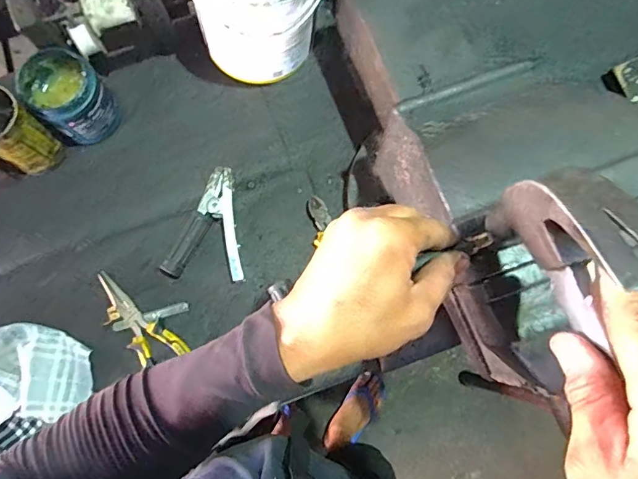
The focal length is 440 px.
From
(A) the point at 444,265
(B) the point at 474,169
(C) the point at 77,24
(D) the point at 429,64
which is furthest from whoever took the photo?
(C) the point at 77,24

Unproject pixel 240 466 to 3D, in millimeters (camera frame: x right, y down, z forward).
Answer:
(-95, 275, 535)

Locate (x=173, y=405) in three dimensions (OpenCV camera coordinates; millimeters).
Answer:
(-92, 104, 277)

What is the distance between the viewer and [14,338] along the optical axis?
563 mm

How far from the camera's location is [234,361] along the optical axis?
270 mm

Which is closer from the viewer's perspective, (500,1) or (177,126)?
(177,126)

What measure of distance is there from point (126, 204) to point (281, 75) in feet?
0.945

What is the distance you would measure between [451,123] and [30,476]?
1.357ft

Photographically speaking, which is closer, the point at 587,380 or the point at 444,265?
the point at 587,380

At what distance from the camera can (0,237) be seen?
1.950ft

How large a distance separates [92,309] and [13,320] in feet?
0.340

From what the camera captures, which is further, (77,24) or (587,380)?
(77,24)

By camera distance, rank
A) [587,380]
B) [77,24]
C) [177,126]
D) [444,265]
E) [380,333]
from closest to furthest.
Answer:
[587,380] → [380,333] → [444,265] → [77,24] → [177,126]

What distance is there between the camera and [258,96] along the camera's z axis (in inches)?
25.53

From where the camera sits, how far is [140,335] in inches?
21.93

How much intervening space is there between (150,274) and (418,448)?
1.101m

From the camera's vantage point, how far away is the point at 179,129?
2.060ft

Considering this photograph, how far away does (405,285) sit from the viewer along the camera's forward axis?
26.0 cm

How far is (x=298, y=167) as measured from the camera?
623 mm

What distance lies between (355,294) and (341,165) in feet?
1.306

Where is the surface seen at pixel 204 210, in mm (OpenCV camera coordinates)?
(-152, -39, 582)

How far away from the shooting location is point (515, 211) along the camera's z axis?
252mm

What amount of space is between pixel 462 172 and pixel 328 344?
0.187 metres
